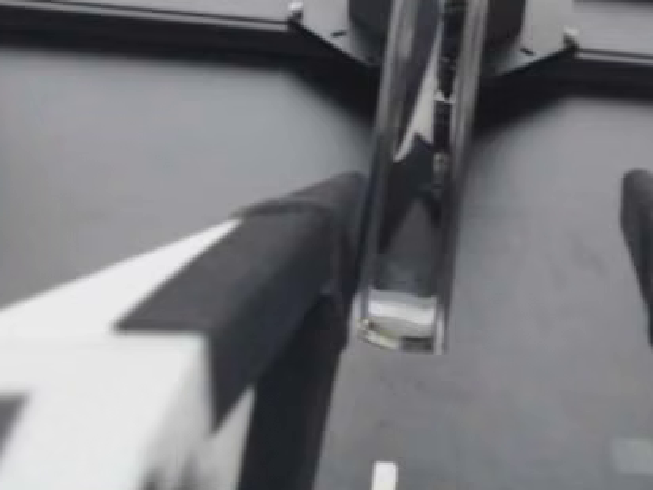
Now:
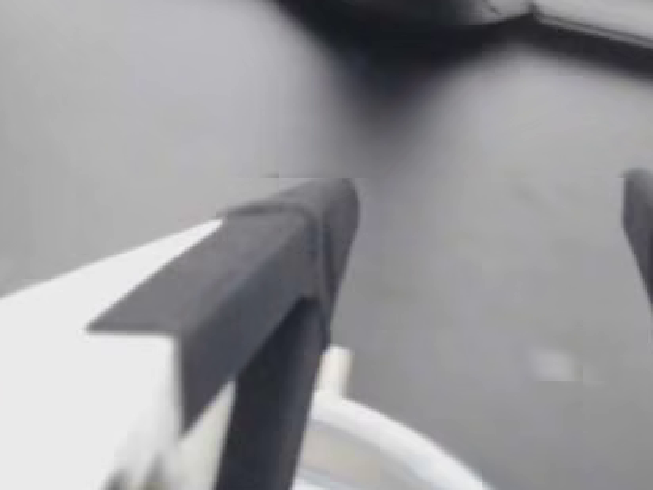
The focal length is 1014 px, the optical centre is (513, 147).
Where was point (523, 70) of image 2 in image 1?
[568, 115]
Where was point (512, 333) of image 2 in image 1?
[586, 425]
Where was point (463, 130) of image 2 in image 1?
[509, 192]
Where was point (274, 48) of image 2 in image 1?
[298, 127]
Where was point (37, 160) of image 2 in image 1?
[48, 288]
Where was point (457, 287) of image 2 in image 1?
[518, 377]
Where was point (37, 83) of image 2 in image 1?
[46, 200]
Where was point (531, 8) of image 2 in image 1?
[568, 45]
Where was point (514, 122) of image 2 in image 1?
[564, 176]
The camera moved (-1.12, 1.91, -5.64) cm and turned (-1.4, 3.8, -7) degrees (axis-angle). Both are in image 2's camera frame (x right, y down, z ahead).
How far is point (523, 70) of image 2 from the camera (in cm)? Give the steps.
Same point in image 1: (568, 115)
Lens distortion: small
Without the rotation = (568, 115) rotated by (1.4, -3.8, 7) degrees = (506, 93)
Parallax in y = 93 - 70 = 23 px
Pixels from centre = 93 - 147 = -54 px
Depth = (focal length * move down - pixels from centre * move ahead) / parallax = (1014 * 1.91 - (-54) * (-5.64)) / 23 = (1936.74 - 304.56) / 23 = 1632.18 / 23 = 71.0 cm
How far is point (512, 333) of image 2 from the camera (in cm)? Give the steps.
Same point in image 1: (586, 425)
Lens distortion: small
Without the rotation = (586, 425) rotated by (1.4, -3.8, 7) degrees = (486, 401)
Parallax in y = 401 - 333 = 68 px
Pixels from centre = 401 - 147 = 254 px
Depth = (focal length * move down - pixels from centre * move ahead) / parallax = (1014 * 1.91 - 254 * (-5.64)) / 68 = (1936.74 - (-1432.56)) / 68 = 3369.3 / 68 = 49.5 cm
